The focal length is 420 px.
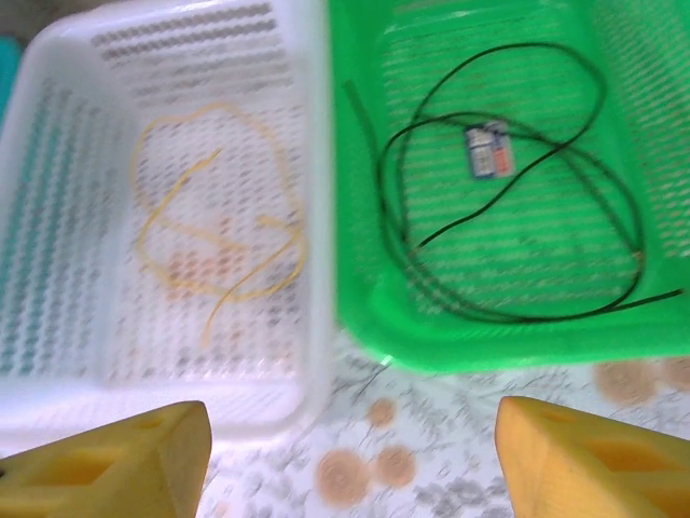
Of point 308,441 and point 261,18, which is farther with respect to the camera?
point 261,18

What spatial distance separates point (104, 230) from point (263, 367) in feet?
0.668

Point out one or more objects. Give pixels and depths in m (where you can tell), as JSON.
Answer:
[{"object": "green basket", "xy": [356, 281], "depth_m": 0.262}, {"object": "yellow cable", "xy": [188, 175]}, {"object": "black cable", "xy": [507, 183]}, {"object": "white basket", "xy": [314, 216], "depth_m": 0.264}]

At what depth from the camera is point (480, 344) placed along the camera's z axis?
0.233m

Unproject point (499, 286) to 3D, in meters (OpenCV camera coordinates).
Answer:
(0.119, 0.022, 0.330)

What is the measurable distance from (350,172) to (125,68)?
26.7 cm

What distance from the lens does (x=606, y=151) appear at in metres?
0.342

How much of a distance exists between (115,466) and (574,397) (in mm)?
314

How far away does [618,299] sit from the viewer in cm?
30.6

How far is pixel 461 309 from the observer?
1.078ft

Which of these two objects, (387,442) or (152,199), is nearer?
(387,442)

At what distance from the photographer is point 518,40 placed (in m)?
0.391

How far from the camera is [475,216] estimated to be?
34.9 centimetres

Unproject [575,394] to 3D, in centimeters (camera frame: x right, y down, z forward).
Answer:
(16.3, 9.8, 30.0)

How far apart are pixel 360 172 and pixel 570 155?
180 millimetres

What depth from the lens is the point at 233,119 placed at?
1.386 feet

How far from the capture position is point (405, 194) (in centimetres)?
36.5
